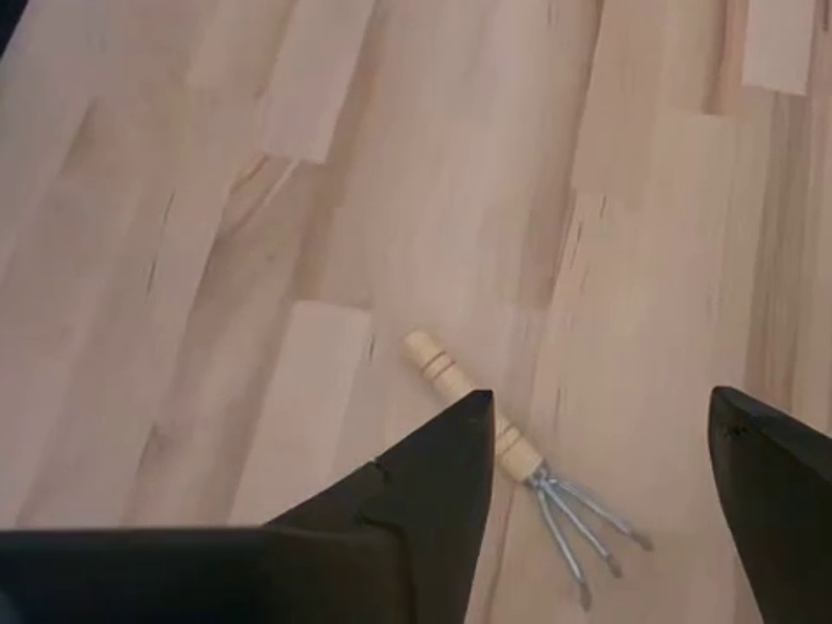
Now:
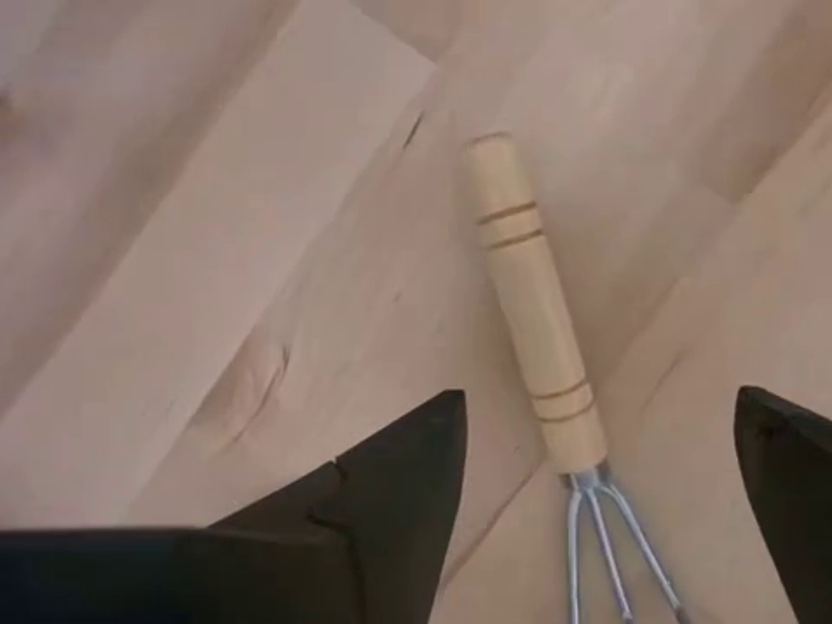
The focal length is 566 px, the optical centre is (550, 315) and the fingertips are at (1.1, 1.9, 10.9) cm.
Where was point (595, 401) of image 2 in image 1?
[523, 434]
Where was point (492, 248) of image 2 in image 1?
[434, 378]
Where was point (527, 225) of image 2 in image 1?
[445, 361]
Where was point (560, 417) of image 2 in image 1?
[505, 449]
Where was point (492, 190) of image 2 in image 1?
[423, 352]
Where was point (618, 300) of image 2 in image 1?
[510, 382]
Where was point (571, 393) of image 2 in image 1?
[505, 433]
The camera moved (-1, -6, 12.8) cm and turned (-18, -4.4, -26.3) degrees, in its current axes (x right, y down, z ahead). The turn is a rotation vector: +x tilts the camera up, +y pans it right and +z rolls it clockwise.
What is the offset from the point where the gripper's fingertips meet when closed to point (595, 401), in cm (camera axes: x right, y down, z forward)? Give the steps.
Match in image 1: (523, 434)
Lens distortion: small
With the camera's turn undone = (523, 434) rotated by (18, 4.4, 26.3) degrees = (556, 246)
Disparity in y = 246 - 401 = -155 px
Pixels from centre = 246 - 315 = -69 px
Depth = (focal length * move down - pixels from centre * move ahead) / disparity = (566 * (-6) - (-69) * 12.8) / (-155) = (-3396 - (-883.2)) / (-155) = -2512.8 / (-155) = 16.2 cm
Right of the camera = (x - centre x) * depth / focal length = (595 - 550) * 16.2 / 566 = 1.3 cm
Down from the camera = (y - centre y) * depth / focal length = (401 - 315) * 16.2 / 566 = 2.5 cm
From the fingertips = (right, down, depth) - fingertips = (1.3, 2.5, 16.2) - (1.1, 1.9, 10.9) = (0.2, 0.6, 5.3) cm
Between the fingers? no
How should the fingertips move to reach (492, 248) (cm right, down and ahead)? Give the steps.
Match in image 1: (434, 378)
Lens distortion: small
With the camera's turn undone = (434, 378) rotated by (18, 4.4, 26.3) degrees = (500, 155)
Disparity in y = 155 - 248 = -93 px
Pixels from centre = 155 - 315 = -160 px
Depth = (focal length * move down - pixels from centre * move ahead) / disparity = (566 * (-6) - (-160) * 12.8) / (-93) = (-3396 - (-2048)) / (-93) = -1348 / (-93) = 14.5 cm
Right of the camera = (x - centre x) * depth / focal length = (492 - 550) * 14.5 / 566 = -1.5 cm
Down from the camera = (y - centre y) * depth / focal length = (248 - 315) * 14.5 / 566 = -1.7 cm
From the fingertips = (right, down, depth) - fingertips = (-1.5, -1.7, 14.5) - (1.1, 1.9, 10.9) = (-2.6, -3.6, 3.6) cm
Between the fingers? no
